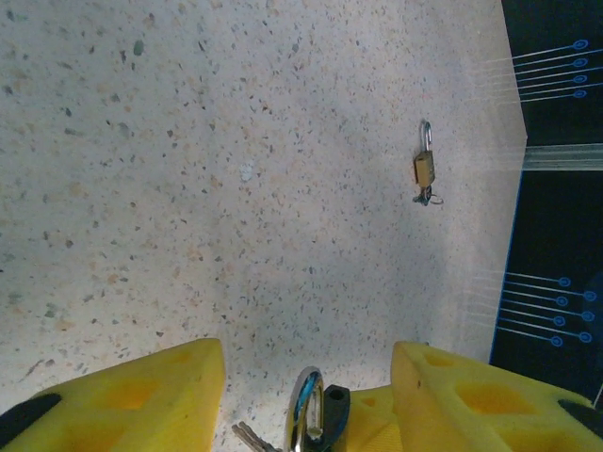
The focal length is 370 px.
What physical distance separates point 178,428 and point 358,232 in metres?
0.20

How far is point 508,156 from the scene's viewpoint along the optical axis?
2.010ft

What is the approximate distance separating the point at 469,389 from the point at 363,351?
0.21 meters

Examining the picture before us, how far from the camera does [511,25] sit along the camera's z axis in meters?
0.52

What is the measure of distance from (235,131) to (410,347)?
0.12m

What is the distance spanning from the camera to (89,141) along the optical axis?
115mm

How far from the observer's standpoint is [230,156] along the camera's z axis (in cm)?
15.9

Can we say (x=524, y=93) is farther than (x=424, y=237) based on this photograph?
Yes

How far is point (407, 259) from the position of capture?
1.041 feet

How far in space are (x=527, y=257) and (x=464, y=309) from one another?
338 mm

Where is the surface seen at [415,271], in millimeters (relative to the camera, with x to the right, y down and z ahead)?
(103, 42, 333)

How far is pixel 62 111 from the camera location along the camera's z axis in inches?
4.26

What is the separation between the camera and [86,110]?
0.371 feet

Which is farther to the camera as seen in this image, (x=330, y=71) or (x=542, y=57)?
(x=542, y=57)

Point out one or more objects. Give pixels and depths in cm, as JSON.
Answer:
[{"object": "silvery key", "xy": [253, 437], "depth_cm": 18.2}, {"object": "small brass padlock", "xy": [425, 170], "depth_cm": 31.1}]

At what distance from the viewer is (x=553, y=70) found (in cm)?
57.3

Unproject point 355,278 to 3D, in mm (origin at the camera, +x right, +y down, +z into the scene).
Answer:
(37, 36, 251)

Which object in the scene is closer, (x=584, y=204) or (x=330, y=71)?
(x=330, y=71)
